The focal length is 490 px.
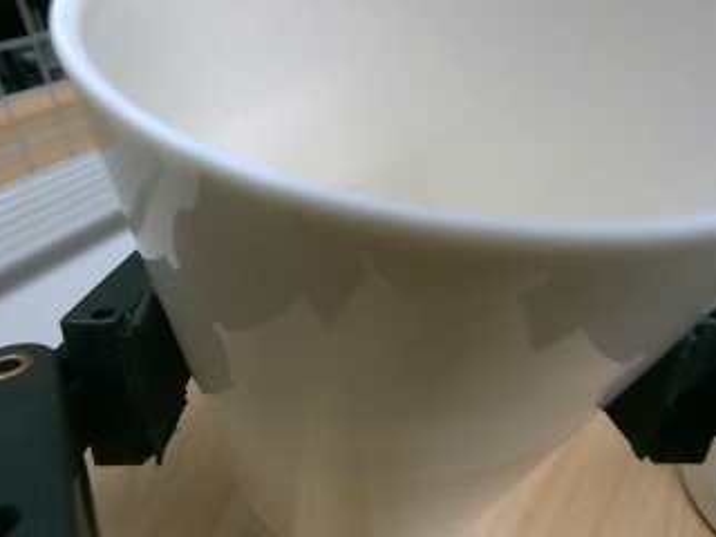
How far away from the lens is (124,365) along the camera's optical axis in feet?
0.23

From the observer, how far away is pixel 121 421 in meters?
0.07

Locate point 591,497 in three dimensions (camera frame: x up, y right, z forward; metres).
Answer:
(-0.092, 0.094, 0.195)

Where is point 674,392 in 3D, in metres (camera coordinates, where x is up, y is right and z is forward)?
(-0.019, 0.049, 0.075)

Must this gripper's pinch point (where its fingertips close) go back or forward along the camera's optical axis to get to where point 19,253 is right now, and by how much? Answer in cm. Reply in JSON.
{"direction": "forward", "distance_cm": 11.9}

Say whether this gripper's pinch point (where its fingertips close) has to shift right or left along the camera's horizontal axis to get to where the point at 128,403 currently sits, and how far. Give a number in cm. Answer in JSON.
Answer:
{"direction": "left", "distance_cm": 4.2}

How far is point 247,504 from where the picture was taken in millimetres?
177

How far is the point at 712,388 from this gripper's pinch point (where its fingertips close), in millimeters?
62

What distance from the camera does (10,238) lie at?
0.24 meters

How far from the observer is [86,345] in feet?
0.23

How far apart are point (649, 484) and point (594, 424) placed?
30 mm

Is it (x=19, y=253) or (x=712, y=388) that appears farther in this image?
(x=19, y=253)

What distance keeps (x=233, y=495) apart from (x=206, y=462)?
0.056ft

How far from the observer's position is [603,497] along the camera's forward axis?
0.20 metres

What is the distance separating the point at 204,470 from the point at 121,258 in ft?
0.40

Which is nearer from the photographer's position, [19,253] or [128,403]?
[128,403]

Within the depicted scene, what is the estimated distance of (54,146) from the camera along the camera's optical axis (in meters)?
0.32

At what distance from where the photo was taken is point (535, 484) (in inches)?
7.71

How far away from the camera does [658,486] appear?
7.98 inches

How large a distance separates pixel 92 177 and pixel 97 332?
0.25 m

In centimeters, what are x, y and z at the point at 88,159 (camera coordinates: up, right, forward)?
(6.7, -16.7, 29.5)

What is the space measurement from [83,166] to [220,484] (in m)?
0.21

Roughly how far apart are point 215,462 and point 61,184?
18.9cm
